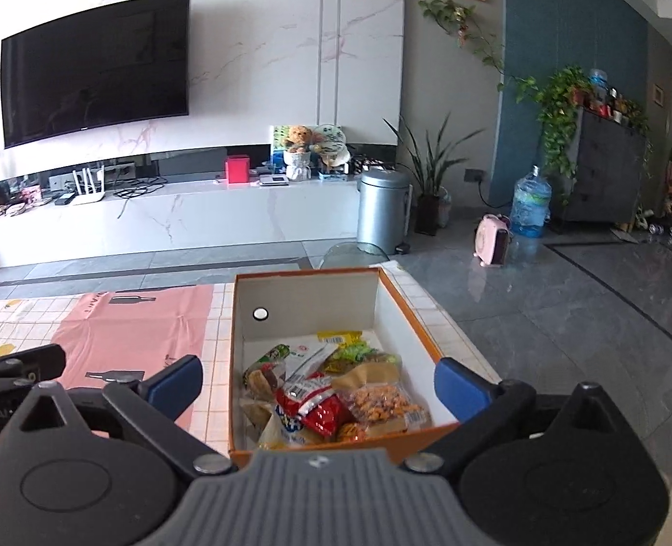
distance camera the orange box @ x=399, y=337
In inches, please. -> ~18.6 in.
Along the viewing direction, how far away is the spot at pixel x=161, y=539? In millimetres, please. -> ~35 mm.
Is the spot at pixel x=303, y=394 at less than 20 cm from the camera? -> No.
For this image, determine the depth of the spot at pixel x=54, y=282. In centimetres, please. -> ~140.5 cm.
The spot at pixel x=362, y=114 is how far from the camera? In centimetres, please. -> ~194.3 cm.
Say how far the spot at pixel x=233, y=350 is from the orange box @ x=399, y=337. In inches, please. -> ~8.7 in.
